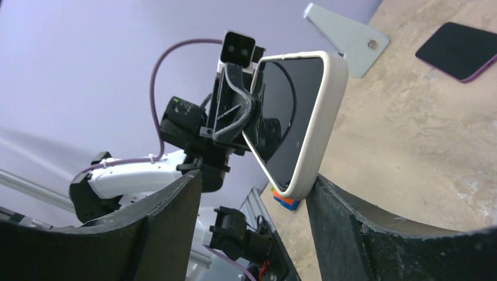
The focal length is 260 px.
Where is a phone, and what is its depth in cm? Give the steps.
Location: (458, 51)
Edges: (446, 73), (472, 27)
Span in pixels = sqrt((472 - 446)^2 + (73 - 27)^2) = 53 px
True span ≈ 8.0 cm
Depth = focal length * true span / span in pixels = 260 * 8.0 / 53 = 39.2 cm
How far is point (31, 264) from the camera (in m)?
0.038
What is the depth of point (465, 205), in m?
0.282
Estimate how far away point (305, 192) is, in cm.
11.8
